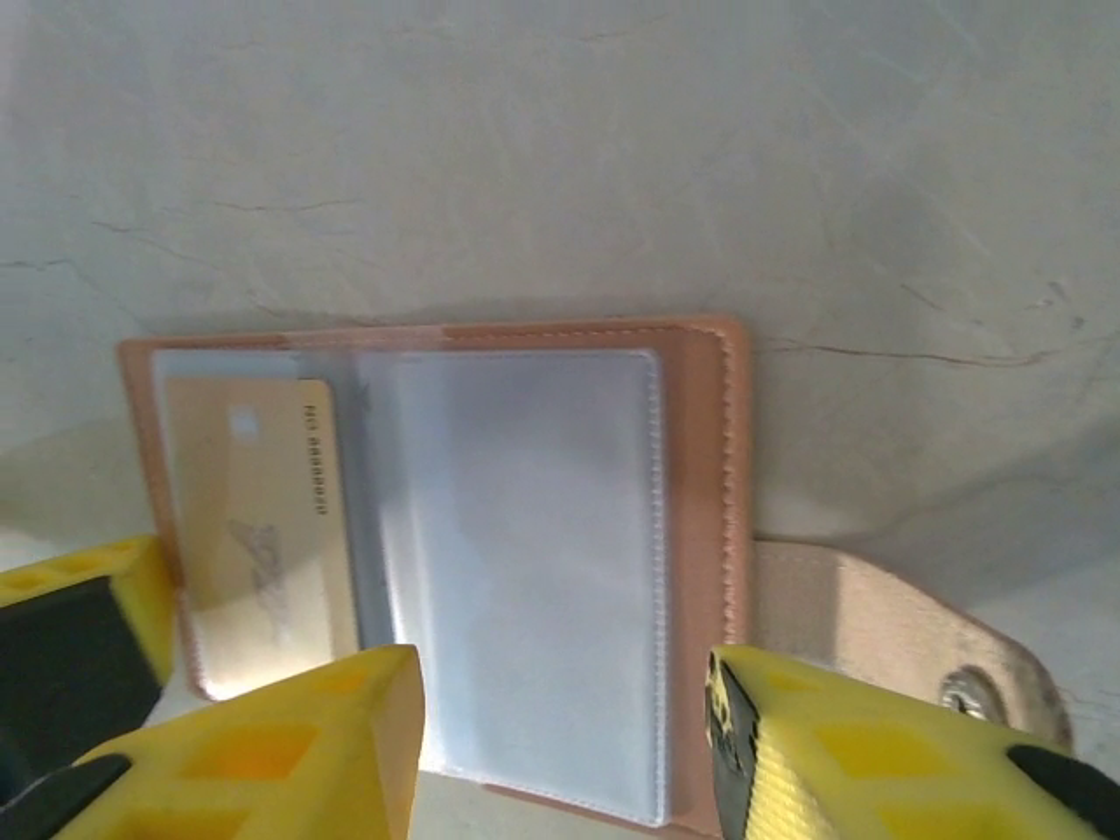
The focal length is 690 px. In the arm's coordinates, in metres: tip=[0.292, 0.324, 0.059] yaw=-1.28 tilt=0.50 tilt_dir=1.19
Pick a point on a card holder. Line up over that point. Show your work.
Card holder: pixel (525, 560)
Spot straight below the gripper: (652, 568)
Error right in the picture ≈ -0.028 m
Error up in the picture ≈ -0.002 m
Picture right, in the arm's axes = (cos(yaw), sin(yaw)) = (cos(-1.28), sin(-1.28)) = (0.287, -0.958)
Picture up, in the arm's axes = (-sin(yaw), cos(yaw)) = (0.958, 0.287)
Move = error right * picture right + error up * picture up = -0.028 * (0.287, -0.958) + (-0.002) * (0.958, 0.287) = (-0.010, 0.026) m
Target = tip + move = (0.292, 0.324) + (-0.010, 0.026) = (0.282, 0.350) m
Distance to move = sqrt((-0.010)^2 + 0.026^2) = 0.028 m
Lined up to begin with (within 0.02 m)? 0.028 >= 0.02, so no
